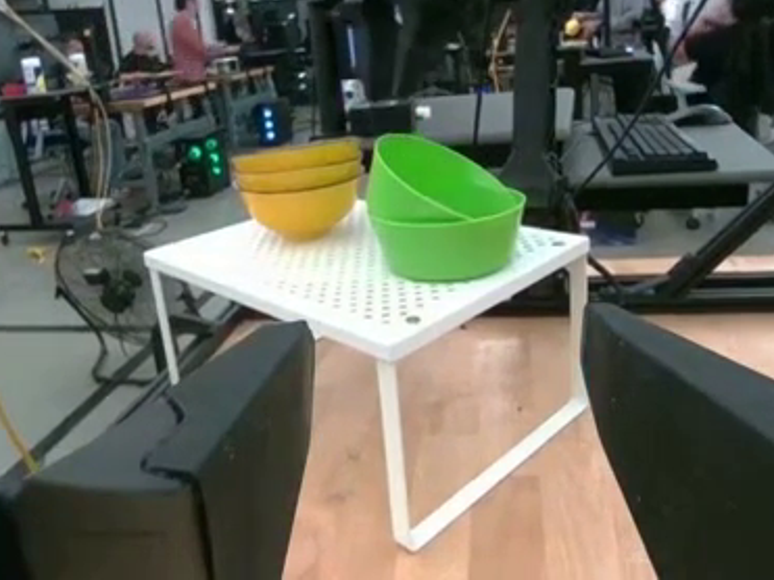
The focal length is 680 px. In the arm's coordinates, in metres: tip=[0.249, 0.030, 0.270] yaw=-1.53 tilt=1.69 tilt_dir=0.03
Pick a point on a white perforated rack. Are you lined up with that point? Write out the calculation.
White perforated rack: at (374, 280)
Where the gripper would land if it went straight down: below the picture
Gap right in the picture ≈ -0.025 m
Gap up in the picture ≈ 0.373 m
Picture right, in the arm's axes = (cos(yaw), sin(yaw)) = (cos(-1.53), sin(-1.53)) = (0.041, -0.999)
Picture up, in the arm's axes = (-sin(yaw), cos(yaw)) = (0.999, 0.041)
Move = gap right × picture right + gap up × picture up = -0.025 × (0.041, -0.999) + 0.373 × (0.999, 0.041) = (0.372, 0.040) m
Goal = tip + move = (0.249, 0.030) + (0.372, 0.040) = (0.621, 0.070) m
Distance to move = √(0.372² + 0.040²) = 0.374 m
Lined up (within 0.02 m)? 0.374 ≥ 0.02, so no
